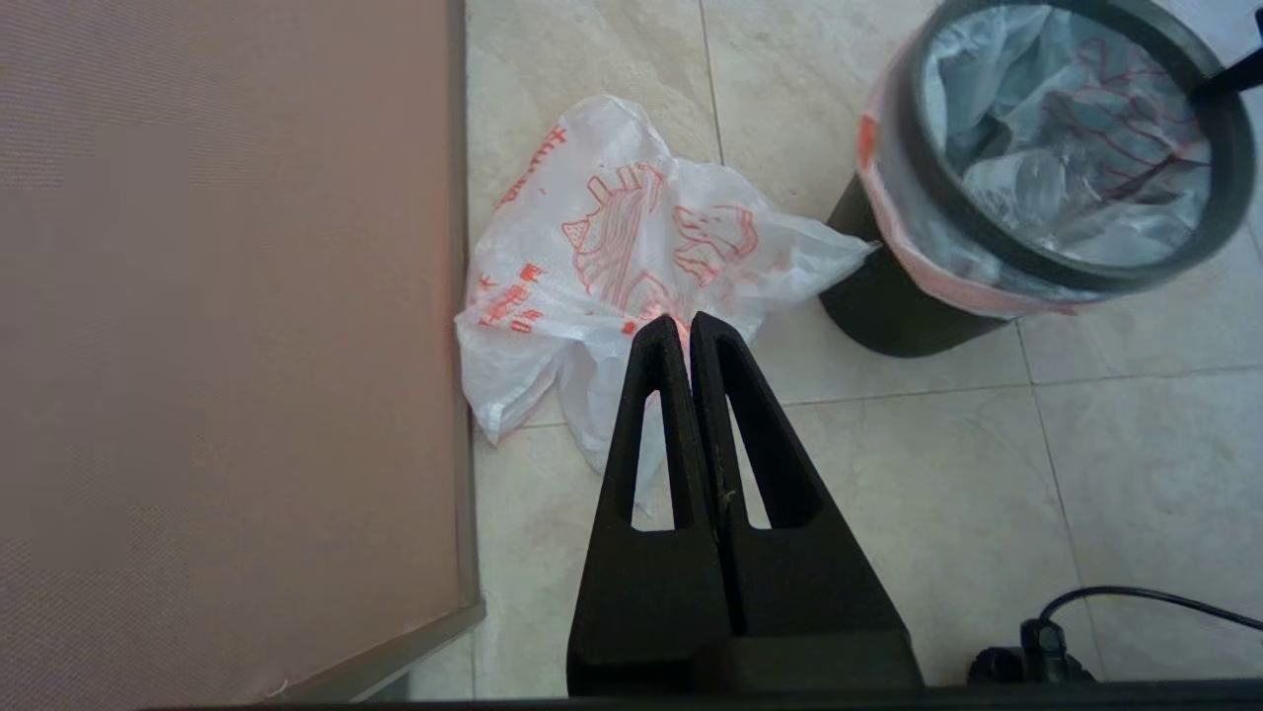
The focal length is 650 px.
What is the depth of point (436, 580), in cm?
54.1
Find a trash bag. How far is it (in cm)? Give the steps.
Location: (633, 235)
Edges: (566, 419), (721, 165)
Apparent size = √((721 - 566)² + (419 - 165)²) = 298 px
Actual size ≈ 30.2 cm
Distance from the camera = focal length · actual size / apparent size = 650 · 30.2 / 298 = 65.9 cm
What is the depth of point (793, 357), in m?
0.707
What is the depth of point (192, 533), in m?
0.279
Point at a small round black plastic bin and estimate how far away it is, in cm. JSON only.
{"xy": [888, 314], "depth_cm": 61.2}
